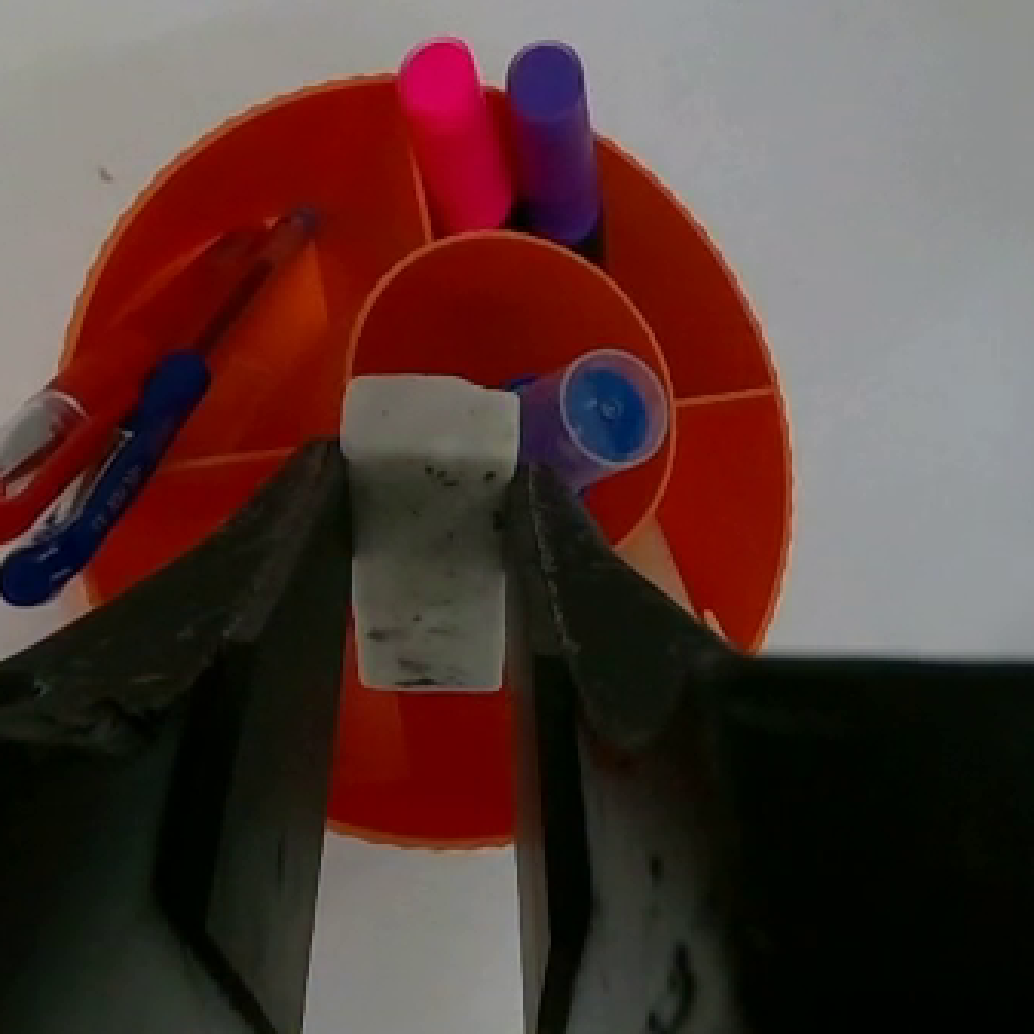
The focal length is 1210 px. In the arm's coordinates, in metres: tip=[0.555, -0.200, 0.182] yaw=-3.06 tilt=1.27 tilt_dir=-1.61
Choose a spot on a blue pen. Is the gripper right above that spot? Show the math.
Blue pen: at (108, 490)
Where the gripper would land: (425, 481)
Error right in the picture ≈ -0.034 m
Error up in the picture ≈ 0.006 m
Picture right, in the arm's axes = (cos(yaw), sin(yaw)) = (cos(-3.06), sin(-3.06)) = (-0.997, -0.082)
Picture up, in the arm's axes = (-sin(yaw), cos(yaw)) = (0.082, -0.997)
Move = error right * picture right + error up * picture up = -0.034 * (-0.997, -0.082) + 0.006 * (0.082, -0.997) = (0.034, -0.003) m
Goal = tip + move = (0.555, -0.200) + (0.034, -0.003) = (0.589, -0.203) m
Length of the move = sqrt(0.034^2 + (-0.003)^2) = 0.034 m
Lined up (within 0.02 m)? 0.034 >= 0.02, so no
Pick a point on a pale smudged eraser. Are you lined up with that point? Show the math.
Pale smudged eraser: at (426, 552)
Where the gripper would land: (425, 481)
Error right in the picture ≈ 0.002 m
Error up in the picture ≈ -0.007 m
Picture right, in the arm's axes = (cos(yaw), sin(yaw)) = (cos(-3.06), sin(-3.06)) = (-0.997, -0.082)
Picture up, in the arm's axes = (-sin(yaw), cos(yaw)) = (0.082, -0.997)
Move = error right * picture right + error up * picture up = 0.002 * (-0.997, -0.082) + (-0.007) * (0.082, -0.997) = (-0.003, 0.007) m
Goal = tip + move = (0.555, -0.200) + (-0.003, 0.007) = (0.552, -0.193) m
Length of the move = sqrt((-0.003)^2 + 0.007^2) = 0.008 m
Lined up (within 0.02 m)? 0.008 < 0.02, so yes
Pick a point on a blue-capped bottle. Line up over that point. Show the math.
Blue-capped bottle: at (604, 414)
Where the gripper would land: (425, 481)
Error right in the picture ≈ 0.027 m
Error up in the picture ≈ 0.014 m
Picture right, in the arm's axes = (cos(yaw), sin(yaw)) = (cos(-3.06), sin(-3.06)) = (-0.997, -0.082)
Picture up, in the arm's axes = (-sin(yaw), cos(yaw)) = (0.082, -0.997)
Move = error right * picture right + error up * picture up = 0.027 * (-0.997, -0.082) + 0.014 * (0.082, -0.997) = (-0.026, -0.016) m
Goal = tip + move = (0.555, -0.200) + (-0.026, -0.016) = (0.529, -0.216) m
Length of the move = sqrt((-0.026)^2 + (-0.016)^2) = 0.031 m
Already lined up (within 0.02 m)? 0.031 >= 0.02, so no
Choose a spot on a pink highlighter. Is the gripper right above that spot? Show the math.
Pink highlighter: at (454, 130)
Where the gripper would land: (425, 481)
Error right in the picture ≈ 0.021 m
Error up in the picture ≈ 0.083 m
Picture right, in the arm's axes = (cos(yaw), sin(yaw)) = (cos(-3.06), sin(-3.06)) = (-0.997, -0.082)
Picture up, in the arm's axes = (-sin(yaw), cos(yaw)) = (0.082, -0.997)
Move = error right * picture right + error up * picture up = 0.021 * (-0.997, -0.082) + 0.083 * (0.082, -0.997) = (-0.014, -0.084) m
Goal = tip + move = (0.555, -0.200) + (-0.014, -0.084) = (0.541, -0.284) m
Length of the move = sqrt((-0.014)^2 + (-0.084)^2) = 0.085 m
Lined up (within 0.02 m)? 0.085 >= 0.02, so no
